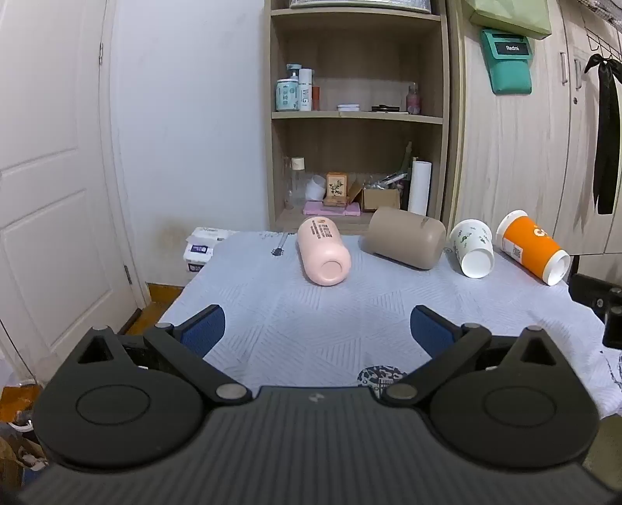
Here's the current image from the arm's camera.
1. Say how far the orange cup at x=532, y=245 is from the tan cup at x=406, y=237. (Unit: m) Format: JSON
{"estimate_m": 0.224}
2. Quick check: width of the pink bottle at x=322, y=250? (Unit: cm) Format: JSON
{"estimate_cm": 5.8}
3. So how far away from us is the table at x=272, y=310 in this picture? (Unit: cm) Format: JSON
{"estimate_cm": 32.3}
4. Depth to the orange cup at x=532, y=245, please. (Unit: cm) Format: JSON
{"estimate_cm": 37.1}
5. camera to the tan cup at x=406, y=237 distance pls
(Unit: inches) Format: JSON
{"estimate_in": 15.5}
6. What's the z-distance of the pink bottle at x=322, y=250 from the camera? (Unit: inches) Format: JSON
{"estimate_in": 14.0}
